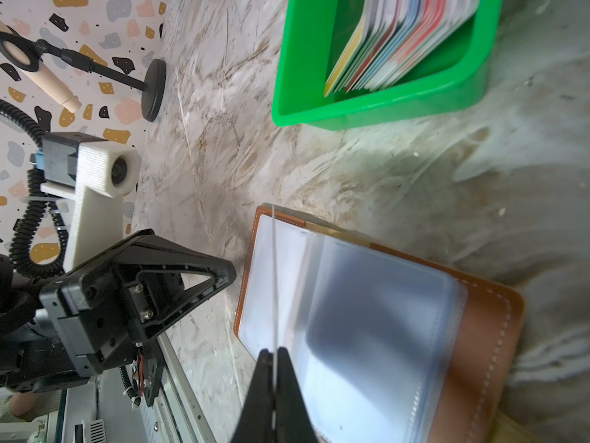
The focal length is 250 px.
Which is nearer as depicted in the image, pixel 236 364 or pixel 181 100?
pixel 236 364

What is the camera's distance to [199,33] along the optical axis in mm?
345

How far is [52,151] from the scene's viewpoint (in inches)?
5.64

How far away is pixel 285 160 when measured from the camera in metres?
0.19

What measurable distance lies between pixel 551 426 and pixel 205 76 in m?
0.39

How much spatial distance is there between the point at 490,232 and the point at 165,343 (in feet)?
1.22

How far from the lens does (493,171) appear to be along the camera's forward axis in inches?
4.04

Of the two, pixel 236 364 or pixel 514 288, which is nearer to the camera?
pixel 514 288

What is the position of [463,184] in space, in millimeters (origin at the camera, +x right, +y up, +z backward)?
(69, 14, -109)

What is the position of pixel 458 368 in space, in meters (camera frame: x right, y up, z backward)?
(0.060, -0.051, -0.098)

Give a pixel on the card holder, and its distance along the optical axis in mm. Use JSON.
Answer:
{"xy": [480, 326], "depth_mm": 95}

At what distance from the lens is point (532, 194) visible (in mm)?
94

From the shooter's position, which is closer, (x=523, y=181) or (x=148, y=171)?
(x=523, y=181)

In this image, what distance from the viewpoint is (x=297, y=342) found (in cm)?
15.1

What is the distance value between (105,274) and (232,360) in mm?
122

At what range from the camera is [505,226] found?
0.10 meters

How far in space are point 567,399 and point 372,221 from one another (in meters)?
0.08

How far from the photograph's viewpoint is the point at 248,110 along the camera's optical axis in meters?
0.23
